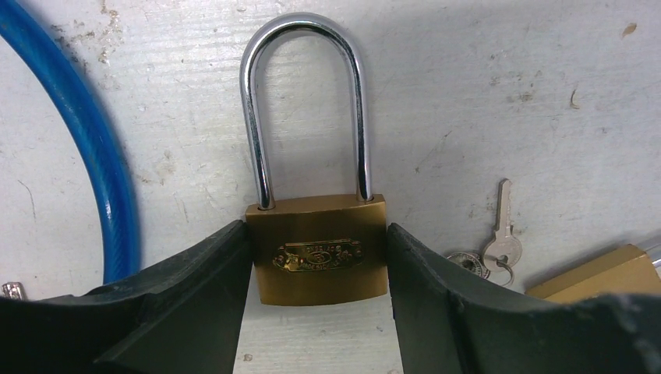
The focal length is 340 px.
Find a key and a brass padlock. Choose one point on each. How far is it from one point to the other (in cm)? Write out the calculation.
Key: at (503, 249), depth ≈ 15.2 cm
Brass padlock: at (317, 235), depth ≈ 13.7 cm
Gap across the image ≈ 8.5 cm
Depth gap = 15.2 − 13.7 = 1.5 cm
Distance = √(gap across the image² + depth gap²) = √(8.5² + 1.5²) = 8.6 cm
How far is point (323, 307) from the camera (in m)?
0.167
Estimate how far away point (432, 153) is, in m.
0.140
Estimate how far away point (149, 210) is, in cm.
14.9
